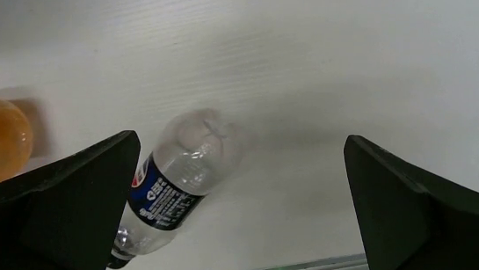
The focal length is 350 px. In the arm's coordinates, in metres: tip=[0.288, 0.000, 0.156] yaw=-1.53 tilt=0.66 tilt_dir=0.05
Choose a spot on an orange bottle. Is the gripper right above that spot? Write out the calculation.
Orange bottle: pixel (2, 127)
Going straight down, the gripper lands at: (248, 84)
Error right in the picture: about -0.186 m
Error up in the picture: about -0.027 m
Picture right, in the arm's axes = (cos(yaw), sin(yaw)) = (cos(-1.53), sin(-1.53)) = (0.041, -0.999)
Picture up, in the arm's axes = (-sin(yaw), cos(yaw)) = (0.999, 0.041)
Move = error right * picture right + error up * picture up = -0.186 * (0.041, -0.999) + (-0.027) * (0.999, 0.041) = (-0.035, 0.185) m
Target = tip + move = (0.288, 0.000) + (-0.035, 0.185) = (0.253, 0.185) m
Distance to move = sqrt((-0.035)^2 + 0.185^2) = 0.188 m
Lined up (within 0.02 m)? 0.188 >= 0.02, so no
